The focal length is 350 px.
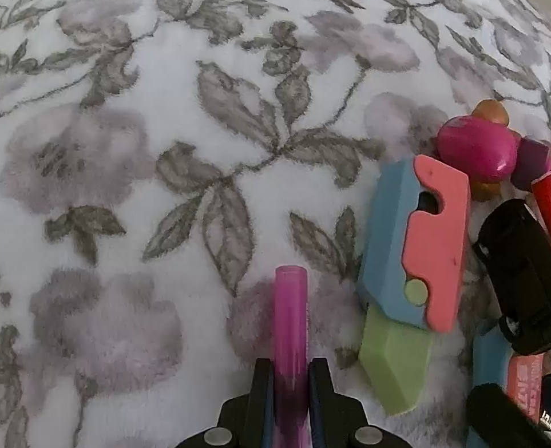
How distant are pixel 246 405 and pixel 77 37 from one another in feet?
0.65

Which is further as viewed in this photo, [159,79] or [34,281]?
[159,79]

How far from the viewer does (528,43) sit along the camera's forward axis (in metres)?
0.21

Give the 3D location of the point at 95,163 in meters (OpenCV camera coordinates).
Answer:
(-0.075, -0.028, 0.133)

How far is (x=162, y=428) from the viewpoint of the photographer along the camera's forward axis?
106 millimetres

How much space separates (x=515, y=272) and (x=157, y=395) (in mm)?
150

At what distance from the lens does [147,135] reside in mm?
140

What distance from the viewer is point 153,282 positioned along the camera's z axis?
0.12 meters

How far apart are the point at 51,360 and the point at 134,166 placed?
0.08 meters

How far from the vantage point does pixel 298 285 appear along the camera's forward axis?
0.372 feet

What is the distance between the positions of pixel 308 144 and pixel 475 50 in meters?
0.17

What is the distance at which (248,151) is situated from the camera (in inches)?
5.68

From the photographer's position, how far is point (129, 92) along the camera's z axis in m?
0.15

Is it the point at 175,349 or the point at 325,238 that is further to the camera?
the point at 325,238

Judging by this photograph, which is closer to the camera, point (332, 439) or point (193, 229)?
point (332, 439)

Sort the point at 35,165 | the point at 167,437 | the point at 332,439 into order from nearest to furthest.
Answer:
the point at 332,439
the point at 167,437
the point at 35,165

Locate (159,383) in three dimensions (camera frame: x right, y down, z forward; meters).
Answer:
(-0.042, 0.055, 0.111)

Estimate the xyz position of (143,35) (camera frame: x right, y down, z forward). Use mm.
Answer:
(-69, -102, 158)

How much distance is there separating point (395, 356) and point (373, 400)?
0.88 inches

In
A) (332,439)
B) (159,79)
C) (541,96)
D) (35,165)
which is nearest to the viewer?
(332,439)

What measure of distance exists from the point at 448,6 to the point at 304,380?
28.0 cm

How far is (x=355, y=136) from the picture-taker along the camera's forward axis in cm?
15.6

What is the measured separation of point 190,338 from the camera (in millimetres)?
118
